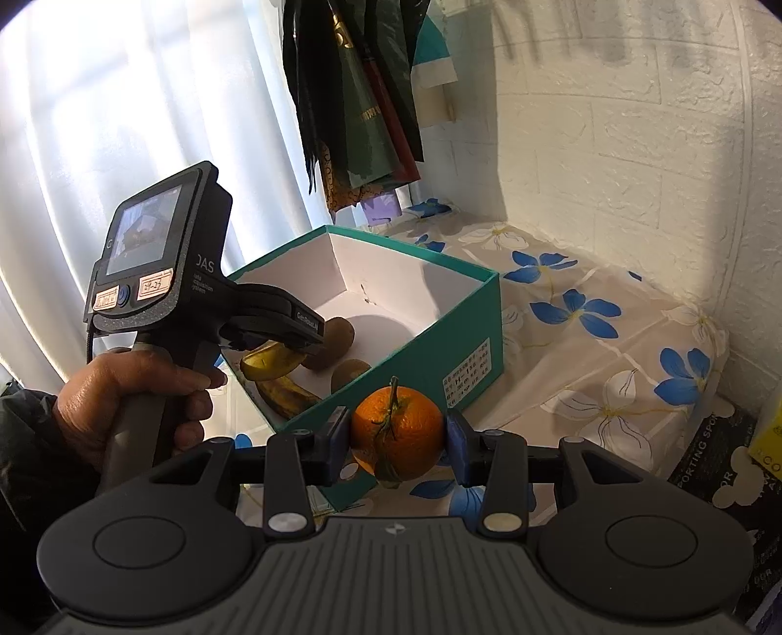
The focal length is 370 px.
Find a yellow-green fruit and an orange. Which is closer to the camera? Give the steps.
Yellow-green fruit: pixel (272, 360), depth ≈ 28.5 cm
Orange: pixel (397, 428), depth ≈ 11.3 cm
Depths: 11.3 < 28.5
Answer: orange
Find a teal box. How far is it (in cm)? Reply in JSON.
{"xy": [422, 311], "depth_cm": 40.9}
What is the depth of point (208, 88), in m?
0.48
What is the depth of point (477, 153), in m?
0.57
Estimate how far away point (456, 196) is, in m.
0.68
